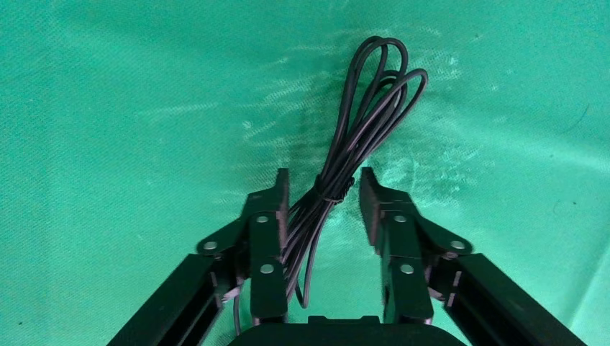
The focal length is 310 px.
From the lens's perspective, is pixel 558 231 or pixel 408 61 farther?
pixel 558 231

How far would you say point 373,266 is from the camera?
0.34 m

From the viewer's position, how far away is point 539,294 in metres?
0.38

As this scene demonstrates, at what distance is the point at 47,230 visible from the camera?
0.911ft

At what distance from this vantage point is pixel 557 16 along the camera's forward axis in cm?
28.7

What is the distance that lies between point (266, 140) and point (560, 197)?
0.33m

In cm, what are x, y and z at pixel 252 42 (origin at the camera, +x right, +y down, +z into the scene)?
(-4.5, -11.0, 25.8)

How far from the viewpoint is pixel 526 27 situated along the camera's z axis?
0.28 m

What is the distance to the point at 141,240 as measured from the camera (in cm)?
29.2

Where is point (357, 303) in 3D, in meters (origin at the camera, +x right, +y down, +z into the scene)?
(0.056, 0.140, 0.346)

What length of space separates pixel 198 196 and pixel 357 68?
0.18 meters

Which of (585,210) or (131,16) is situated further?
(585,210)

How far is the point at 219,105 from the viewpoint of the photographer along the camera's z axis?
0.27m

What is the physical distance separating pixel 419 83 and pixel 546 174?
185 mm

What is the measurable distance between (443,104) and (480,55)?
0.05m

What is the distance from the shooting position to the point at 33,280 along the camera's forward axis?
28.9 cm

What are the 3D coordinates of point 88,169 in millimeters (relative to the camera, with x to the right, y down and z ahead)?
(-188, -6, 268)

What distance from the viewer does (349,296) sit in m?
0.34

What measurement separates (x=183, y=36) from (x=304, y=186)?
16.2cm

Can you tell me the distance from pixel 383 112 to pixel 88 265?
301 mm

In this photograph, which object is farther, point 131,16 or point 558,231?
point 558,231
